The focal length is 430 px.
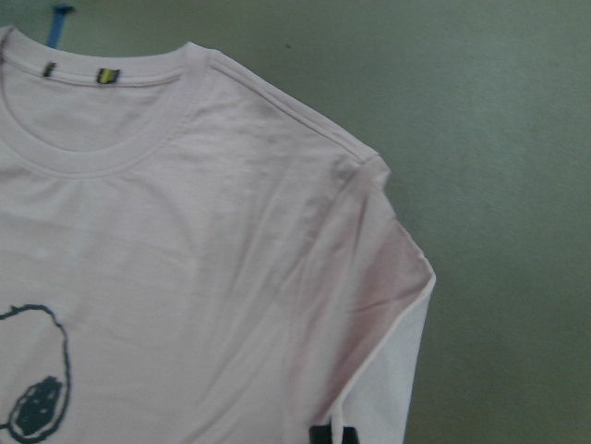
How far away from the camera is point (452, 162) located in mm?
254

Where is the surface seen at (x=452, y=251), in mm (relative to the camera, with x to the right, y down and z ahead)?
(88, 17, 241)

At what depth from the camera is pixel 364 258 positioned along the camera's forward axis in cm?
24.8

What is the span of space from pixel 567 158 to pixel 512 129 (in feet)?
0.110

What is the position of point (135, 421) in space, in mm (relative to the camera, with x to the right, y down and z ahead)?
(-92, 114, 243)

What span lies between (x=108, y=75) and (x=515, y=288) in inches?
11.95

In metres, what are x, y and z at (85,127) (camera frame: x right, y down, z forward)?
(-0.150, -0.066, 0.304)

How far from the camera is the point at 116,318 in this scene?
26.2cm

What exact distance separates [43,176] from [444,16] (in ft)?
0.963

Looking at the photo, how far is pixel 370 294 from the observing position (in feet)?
0.794

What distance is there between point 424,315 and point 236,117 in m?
0.171

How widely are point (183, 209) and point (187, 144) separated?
0.045 m

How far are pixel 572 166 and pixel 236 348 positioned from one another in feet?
0.713

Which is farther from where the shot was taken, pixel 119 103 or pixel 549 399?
pixel 119 103

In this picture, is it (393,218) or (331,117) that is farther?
(331,117)

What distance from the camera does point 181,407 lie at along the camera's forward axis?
0.241 metres

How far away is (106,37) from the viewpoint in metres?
0.321

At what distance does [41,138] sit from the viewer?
307 millimetres

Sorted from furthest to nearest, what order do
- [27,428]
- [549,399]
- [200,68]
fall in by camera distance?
1. [200,68]
2. [27,428]
3. [549,399]

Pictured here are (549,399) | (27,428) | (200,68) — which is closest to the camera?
(549,399)

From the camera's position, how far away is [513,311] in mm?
228

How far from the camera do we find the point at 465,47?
0.273 metres

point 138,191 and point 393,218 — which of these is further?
point 138,191
